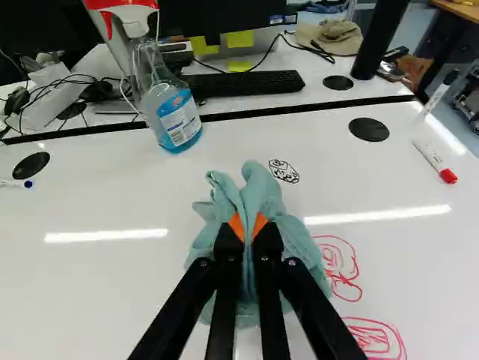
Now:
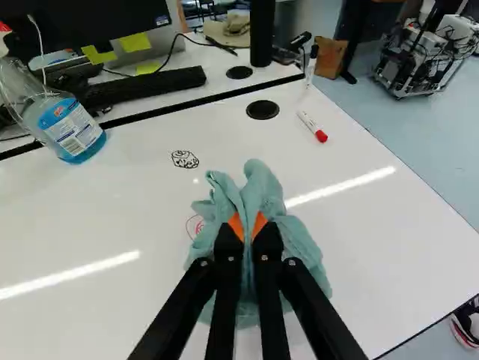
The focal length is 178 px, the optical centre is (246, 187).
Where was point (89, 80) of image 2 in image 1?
[182, 70]
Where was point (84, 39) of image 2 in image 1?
[199, 29]
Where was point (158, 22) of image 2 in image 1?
[271, 21]
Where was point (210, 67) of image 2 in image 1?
[305, 72]
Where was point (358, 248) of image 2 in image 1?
out of view
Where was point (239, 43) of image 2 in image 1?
[336, 50]
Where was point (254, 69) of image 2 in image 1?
[355, 81]
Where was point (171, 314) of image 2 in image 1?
on the gripper
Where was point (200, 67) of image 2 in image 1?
[295, 71]
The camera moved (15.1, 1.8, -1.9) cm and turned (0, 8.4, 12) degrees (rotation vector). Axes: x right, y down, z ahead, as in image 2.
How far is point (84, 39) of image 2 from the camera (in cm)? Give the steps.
Match in image 1: (199, 29)
Lens distortion: too large to triangulate
Depth by eye: about 43.5 cm
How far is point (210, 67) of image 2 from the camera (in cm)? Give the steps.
Match in image 1: (305, 72)
Lens distortion: small
Without the rotation = (305, 72) rotated by (0, -8.4, -12) degrees = (253, 68)
Parallax in x = 253 - 210 = 43 px
Pixels from centre = 253 - 246 = 7 px
Depth = (focal length * move right - pixels from centre * move ahead) / parallax = (178 * 15.1 - 7 * (-1.9)) / 43 = (2687.8 - (-13.3)) / 43 = 2701.1 / 43 = 62.8 cm
